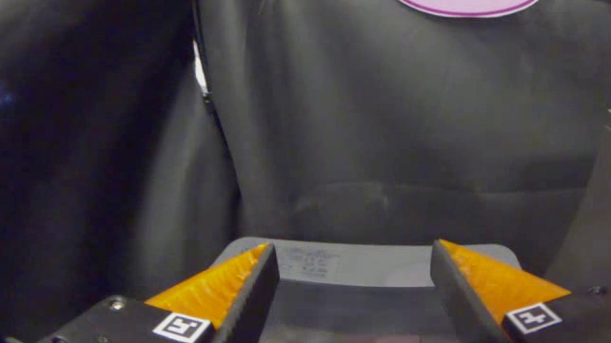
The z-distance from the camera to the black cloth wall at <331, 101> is 18.0 in.
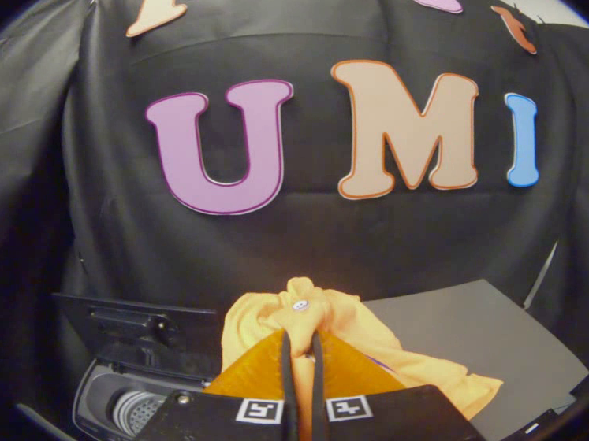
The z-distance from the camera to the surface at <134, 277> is 22.2 in.
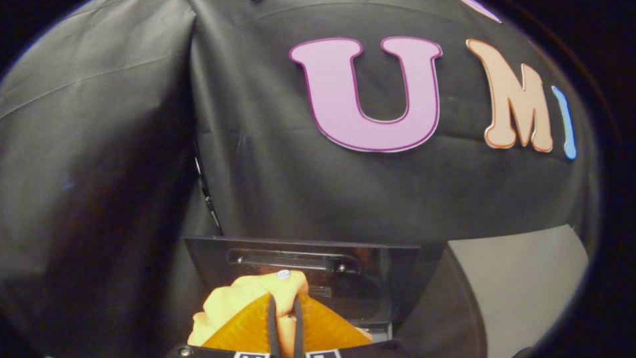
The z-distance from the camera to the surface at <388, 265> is 10.5 in.
